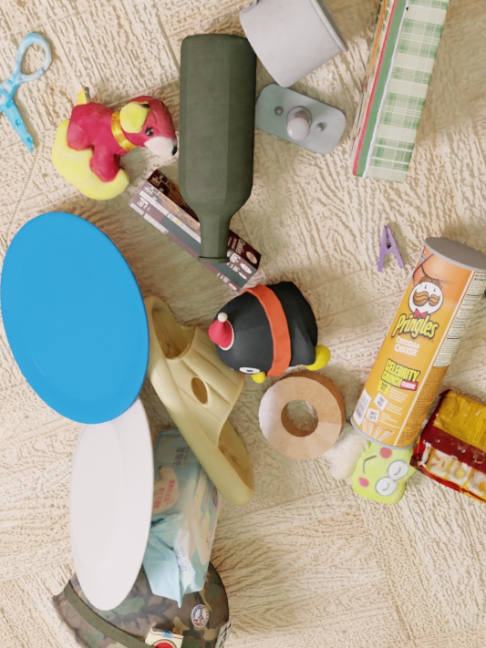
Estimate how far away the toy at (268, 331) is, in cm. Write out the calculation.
Edge pixels: (217, 354), (314, 315)
Actual size ≈ 10.8 cm
Size in the image = sqrt((314 - 217)^2 + (354 - 315)^2) = 105 px
Focal length ≈ 840 px
Distance = focal length * actual size / size in the image = 840 * 10.8 / 105 = 86.4 cm
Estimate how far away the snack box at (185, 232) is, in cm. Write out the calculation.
Edge pixels: (140, 183), (252, 276)
Actual size ≈ 14.9 cm
Size in the image = sqrt((252 - 140)^2 + (276 - 183)^2) = 146 px
Distance = focal length * actual size / size in the image = 840 * 14.9 / 146 = 85.7 cm
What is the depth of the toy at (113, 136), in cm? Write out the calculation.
Edge pixels: (53, 144), (178, 144)
Actual size ≈ 12.3 cm
Size in the image = 178 - 53 = 125 px
Distance = focal length * actual size / size in the image = 840 * 12.3 / 125 = 82.7 cm
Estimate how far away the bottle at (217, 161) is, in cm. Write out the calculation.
Edge pixels: (218, 33), (215, 260)
Actual size ≈ 21.4 cm
Size in the image = sqrt((218 - 215)^2 + (260 - 33)^2) = 227 px
Distance = focal length * actual size / size in the image = 840 * 21.4 / 227 = 79.2 cm
